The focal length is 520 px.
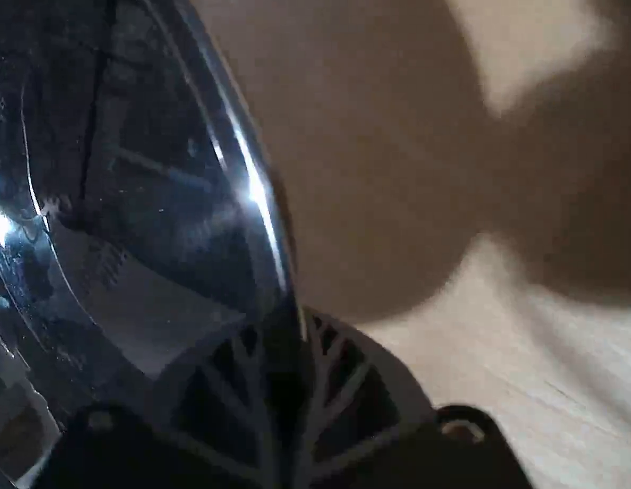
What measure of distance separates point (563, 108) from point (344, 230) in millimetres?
113

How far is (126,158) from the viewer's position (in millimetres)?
153

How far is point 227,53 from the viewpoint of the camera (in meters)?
0.25

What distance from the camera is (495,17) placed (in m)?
0.16

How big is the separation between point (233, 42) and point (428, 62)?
10.7cm

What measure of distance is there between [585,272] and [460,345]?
0.07 meters

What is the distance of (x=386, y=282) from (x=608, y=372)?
3.73 inches

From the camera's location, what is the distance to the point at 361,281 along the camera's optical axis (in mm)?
248

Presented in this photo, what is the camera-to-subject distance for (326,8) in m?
0.20

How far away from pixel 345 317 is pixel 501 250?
0.10 m

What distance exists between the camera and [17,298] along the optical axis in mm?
202

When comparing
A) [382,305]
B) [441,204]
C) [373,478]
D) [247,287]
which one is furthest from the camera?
[382,305]

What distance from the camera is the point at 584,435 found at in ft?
0.65

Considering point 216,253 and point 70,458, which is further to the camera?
point 216,253

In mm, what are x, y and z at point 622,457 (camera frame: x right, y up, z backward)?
(116, -83, -191)

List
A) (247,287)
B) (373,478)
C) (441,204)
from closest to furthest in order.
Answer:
(373,478) → (247,287) → (441,204)

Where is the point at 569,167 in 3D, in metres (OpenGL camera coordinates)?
(0.082, 0.024, -0.163)

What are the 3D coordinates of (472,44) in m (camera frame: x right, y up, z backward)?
(0.054, 0.066, -0.167)

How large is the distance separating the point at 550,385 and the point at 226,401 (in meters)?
0.16

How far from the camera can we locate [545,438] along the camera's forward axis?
21.1cm

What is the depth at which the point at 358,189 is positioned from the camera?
0.23m

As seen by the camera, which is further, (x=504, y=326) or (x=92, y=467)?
(x=504, y=326)

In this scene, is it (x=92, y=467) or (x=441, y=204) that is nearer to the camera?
(x=92, y=467)
